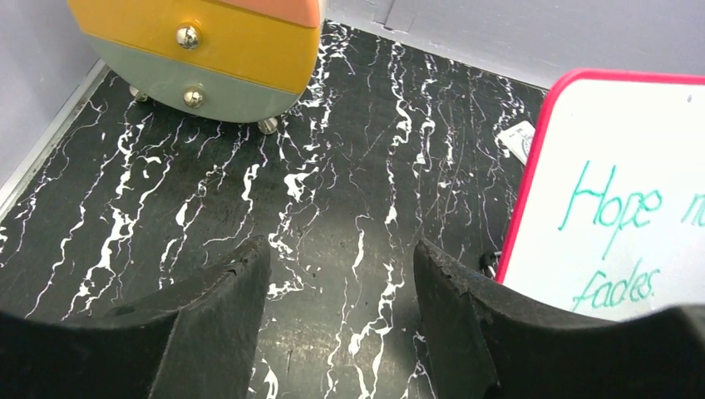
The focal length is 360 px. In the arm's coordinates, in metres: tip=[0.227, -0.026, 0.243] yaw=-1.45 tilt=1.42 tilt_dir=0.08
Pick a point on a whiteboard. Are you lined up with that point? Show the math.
Whiteboard: at (603, 253)
Where the gripper would land if it went straight down: (279, 341)
Offset right in the image ≈ 0.259 m
Offset up in the image ≈ 0.058 m
Image right, in the arm's axes = (cos(yaw), sin(yaw)) = (cos(-1.45), sin(-1.45)) = (0.121, -0.993)
Image up, in the arm's axes = (-sin(yaw), cos(yaw)) = (0.993, 0.121)
Move = offset right * image right + offset up * image up = 0.259 * (0.121, -0.993) + 0.058 * (0.993, 0.121) = (0.089, -0.250) m
Target = tip + move = (0.227, -0.026) + (0.089, -0.250) = (0.316, -0.276) m
Distance to move = sqrt(0.089^2 + (-0.250)^2) = 0.265 m
Lined up (within 0.02 m)? 0.265 >= 0.02, so no
